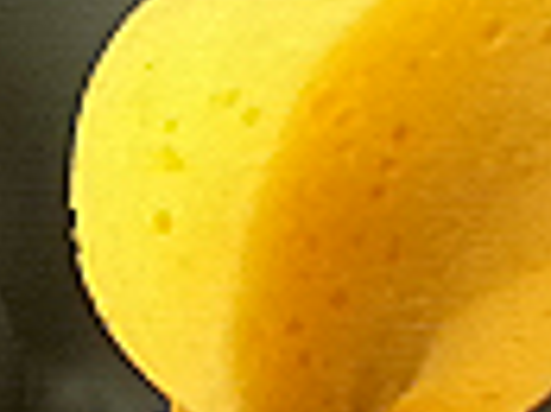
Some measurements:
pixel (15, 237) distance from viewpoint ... 24 cm.
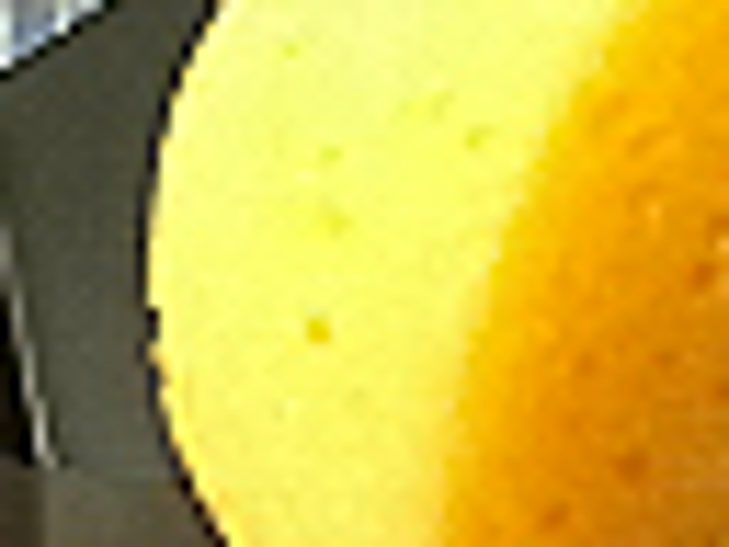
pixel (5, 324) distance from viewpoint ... 50 cm.
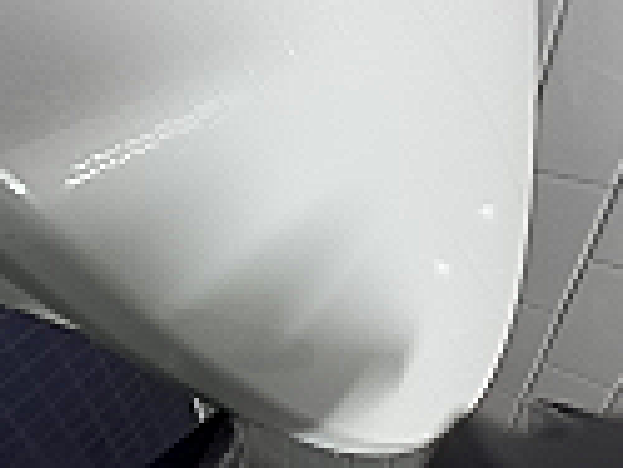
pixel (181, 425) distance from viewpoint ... 107 cm.
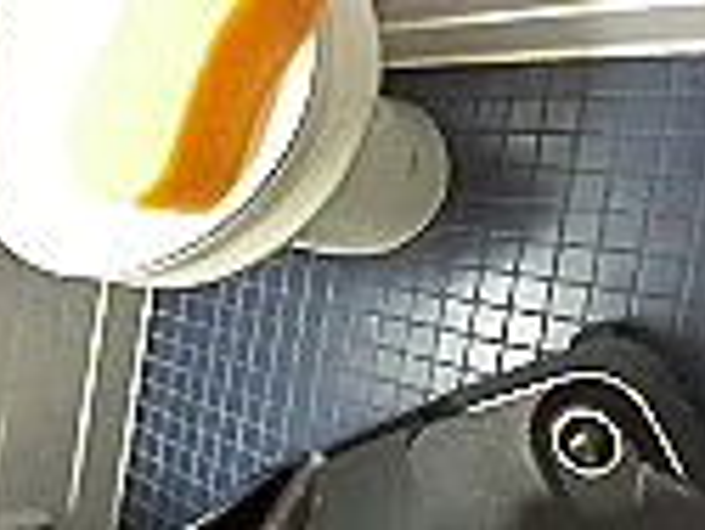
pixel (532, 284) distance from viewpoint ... 70 cm.
